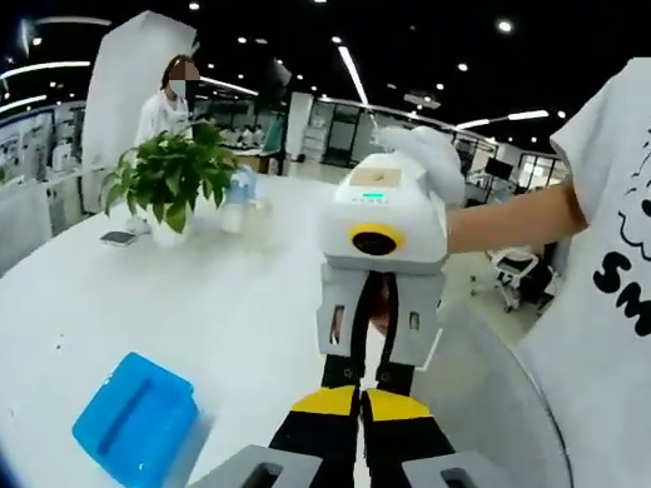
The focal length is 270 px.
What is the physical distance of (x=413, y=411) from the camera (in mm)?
79

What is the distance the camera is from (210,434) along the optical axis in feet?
0.815

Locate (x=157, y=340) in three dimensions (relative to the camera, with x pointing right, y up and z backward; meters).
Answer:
(-0.298, -0.158, -0.369)

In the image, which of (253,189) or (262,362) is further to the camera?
(253,189)

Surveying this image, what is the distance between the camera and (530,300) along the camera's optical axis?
2218 mm

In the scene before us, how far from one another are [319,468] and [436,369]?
32.7 cm

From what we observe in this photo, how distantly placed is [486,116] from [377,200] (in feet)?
21.276

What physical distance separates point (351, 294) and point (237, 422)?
0.262m

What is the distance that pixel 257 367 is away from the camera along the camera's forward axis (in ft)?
1.210

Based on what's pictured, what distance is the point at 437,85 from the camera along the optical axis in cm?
422.9

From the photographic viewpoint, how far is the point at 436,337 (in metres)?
0.144

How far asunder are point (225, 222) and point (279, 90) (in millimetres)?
1604

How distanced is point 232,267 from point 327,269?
1.647ft

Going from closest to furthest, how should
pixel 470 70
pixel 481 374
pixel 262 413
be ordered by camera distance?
pixel 481 374 < pixel 262 413 < pixel 470 70

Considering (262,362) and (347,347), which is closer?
(347,347)

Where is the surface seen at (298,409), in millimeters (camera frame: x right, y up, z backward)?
(-12, -59, -82)

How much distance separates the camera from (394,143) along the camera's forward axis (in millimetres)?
138

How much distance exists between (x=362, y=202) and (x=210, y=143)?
0.643 meters

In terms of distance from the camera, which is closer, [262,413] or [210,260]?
[262,413]

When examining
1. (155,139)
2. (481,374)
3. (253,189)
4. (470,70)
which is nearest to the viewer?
(481,374)

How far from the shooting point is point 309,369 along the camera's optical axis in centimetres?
37.8

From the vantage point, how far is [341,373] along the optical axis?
15.2 cm

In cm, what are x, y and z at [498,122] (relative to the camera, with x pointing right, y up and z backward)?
(384.5, 291.7, -466.4)
